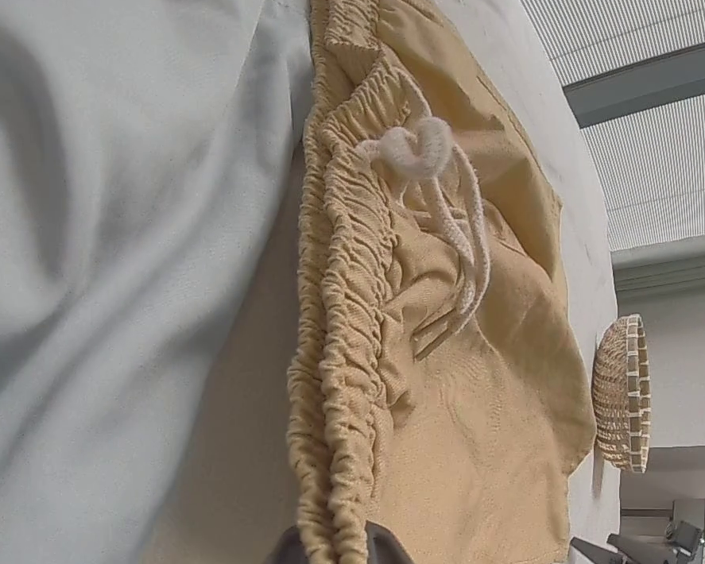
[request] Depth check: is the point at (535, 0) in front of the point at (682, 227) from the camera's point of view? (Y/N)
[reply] Y
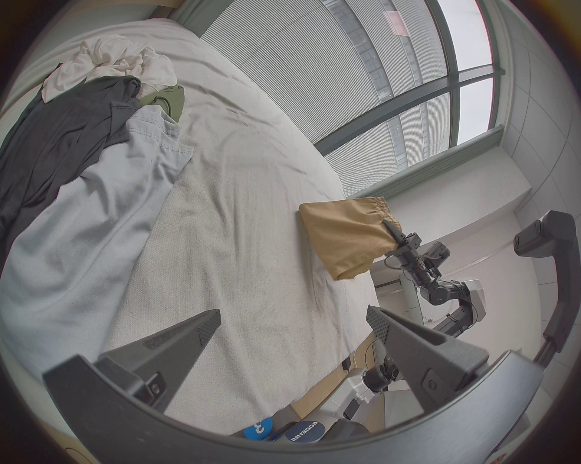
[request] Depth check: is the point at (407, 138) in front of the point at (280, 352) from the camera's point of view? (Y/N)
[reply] N
